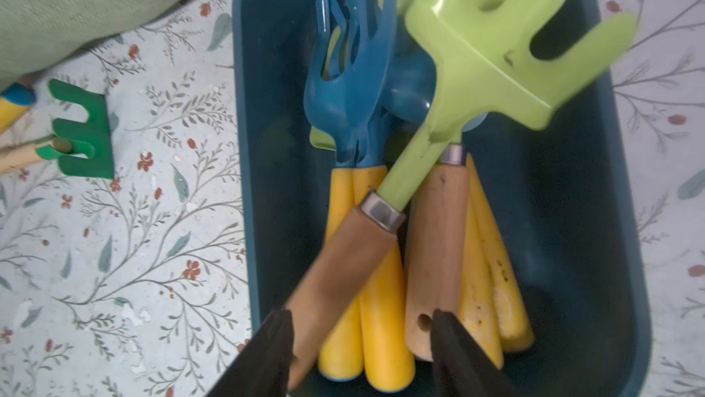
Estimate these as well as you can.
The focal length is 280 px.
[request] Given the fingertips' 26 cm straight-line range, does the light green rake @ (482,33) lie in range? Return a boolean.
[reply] true
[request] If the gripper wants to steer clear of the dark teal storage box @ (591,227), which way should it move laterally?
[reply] left
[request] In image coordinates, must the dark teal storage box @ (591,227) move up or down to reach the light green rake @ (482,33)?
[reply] up
